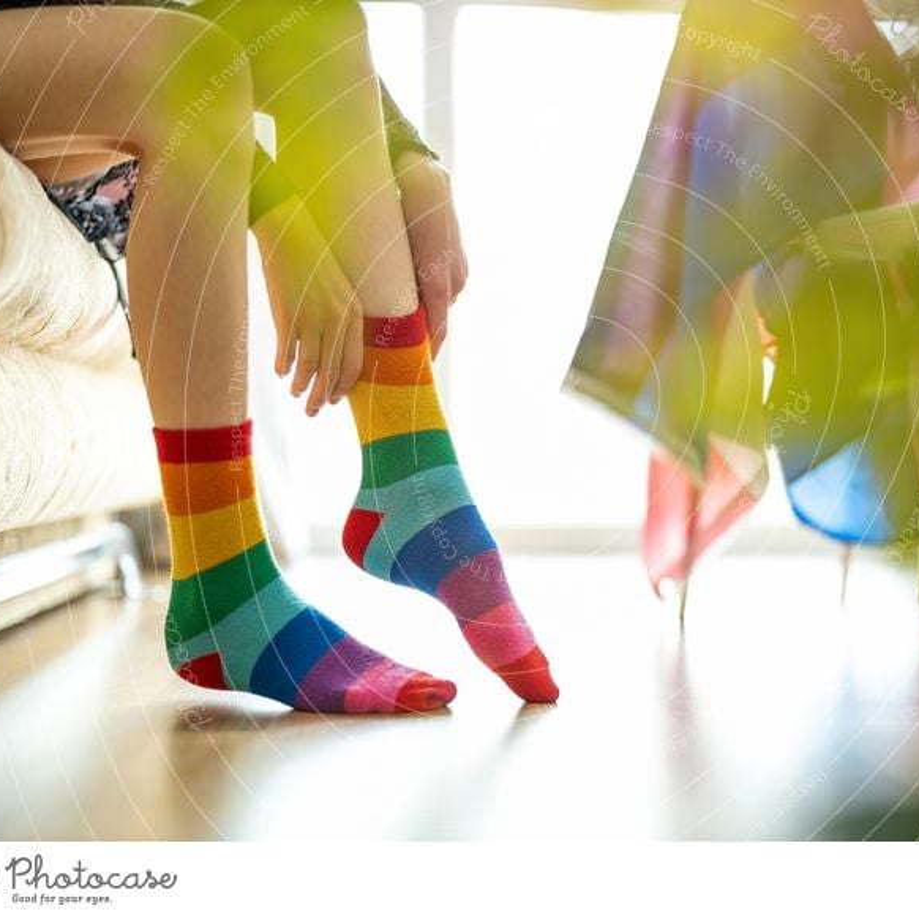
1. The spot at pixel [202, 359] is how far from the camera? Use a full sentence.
Seen from the camera, the spot at pixel [202, 359] lies at a depth of 1.40 m.
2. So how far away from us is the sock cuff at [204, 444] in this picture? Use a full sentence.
In camera coordinates, the sock cuff at [204, 444] has a depth of 1.41 m.
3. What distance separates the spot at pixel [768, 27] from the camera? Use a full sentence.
From the lens, the spot at pixel [768, 27] is about 1.43 m away.
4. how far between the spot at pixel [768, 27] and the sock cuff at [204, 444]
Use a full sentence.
A straight line from the spot at pixel [768, 27] to the sock cuff at [204, 444] would be 0.55 m long.
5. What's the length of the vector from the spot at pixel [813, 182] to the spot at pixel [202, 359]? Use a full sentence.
Measured in 3D, the distance from the spot at pixel [813, 182] to the spot at pixel [202, 359] is 0.50 m.
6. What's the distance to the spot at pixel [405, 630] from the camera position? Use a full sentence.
The image puts the spot at pixel [405, 630] at a depth of 1.45 m.
